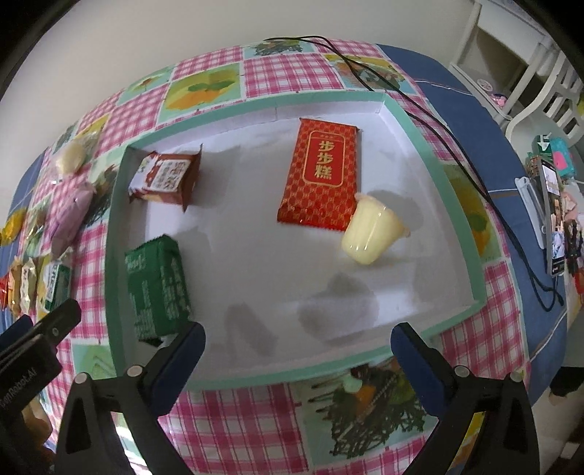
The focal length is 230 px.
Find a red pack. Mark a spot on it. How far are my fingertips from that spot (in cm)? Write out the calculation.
Where the fingertips would meet: pixel (297, 318), depth ≈ 12.9 cm
Red pack: pixel (321, 185), depth ≈ 16.9 cm
Ahead = object depth − fingertip depth = 16.9 − 12.9 = 4.0 cm
Right of the fingertips ≈ 1.9 cm
Down from the fingertips ≈ -9.2 cm
Total distance = √(ahead² + right² + down²) = √(4.0² + 1.9² + (-9.2)²) = 10.2 cm
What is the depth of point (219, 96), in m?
0.220
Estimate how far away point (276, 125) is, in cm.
20.2
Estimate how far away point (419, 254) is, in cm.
16.5
